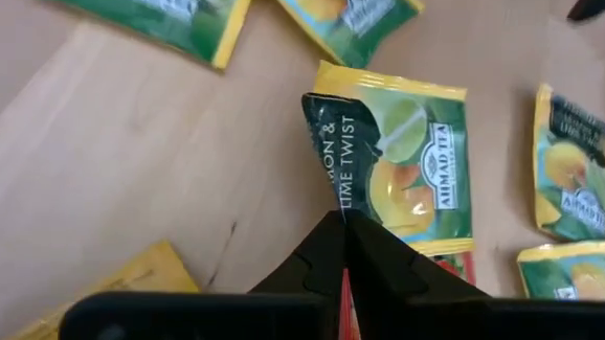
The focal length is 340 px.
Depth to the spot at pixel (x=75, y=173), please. ~0.096 meters.
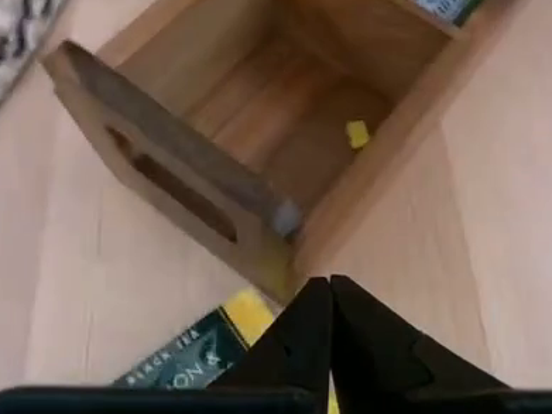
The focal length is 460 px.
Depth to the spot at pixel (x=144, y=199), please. ~0.154 meters.
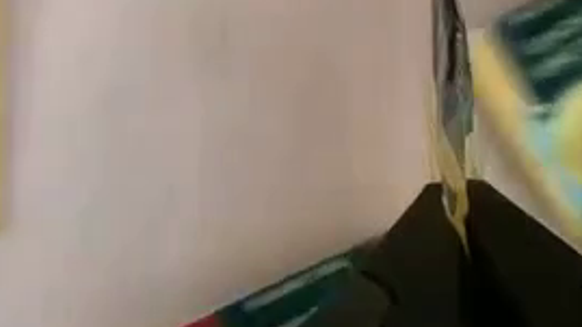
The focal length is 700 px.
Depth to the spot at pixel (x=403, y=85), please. ~0.184 meters.
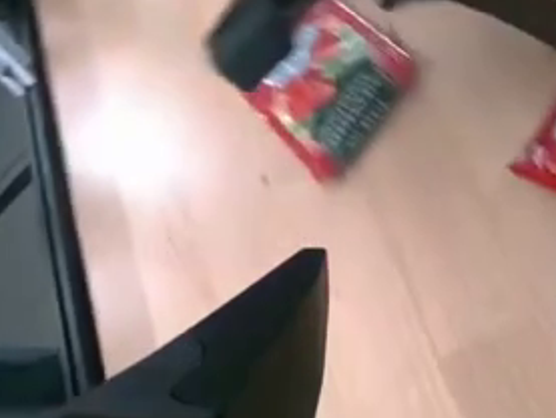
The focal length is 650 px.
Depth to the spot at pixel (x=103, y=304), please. ~0.378 meters.
